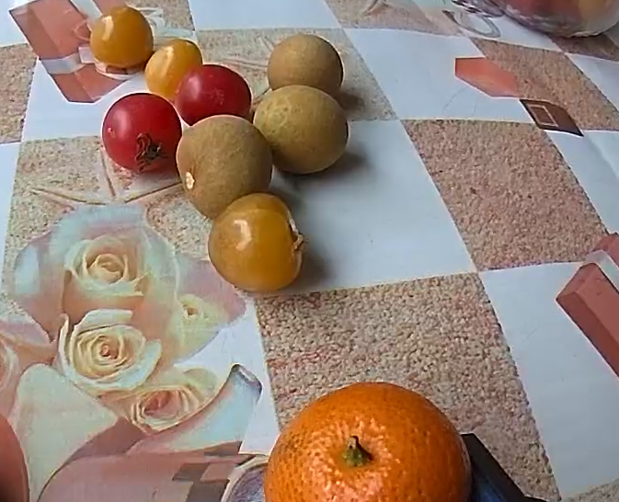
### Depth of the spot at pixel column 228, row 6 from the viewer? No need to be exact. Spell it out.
Twenty-four centimetres

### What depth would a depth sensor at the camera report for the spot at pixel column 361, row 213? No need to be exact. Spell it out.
Sixteen centimetres

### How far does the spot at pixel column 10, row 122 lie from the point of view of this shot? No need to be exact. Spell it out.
Seventeen centimetres

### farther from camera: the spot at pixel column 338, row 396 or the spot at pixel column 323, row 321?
The spot at pixel column 323, row 321

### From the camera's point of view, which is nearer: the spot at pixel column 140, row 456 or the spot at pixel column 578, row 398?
The spot at pixel column 140, row 456

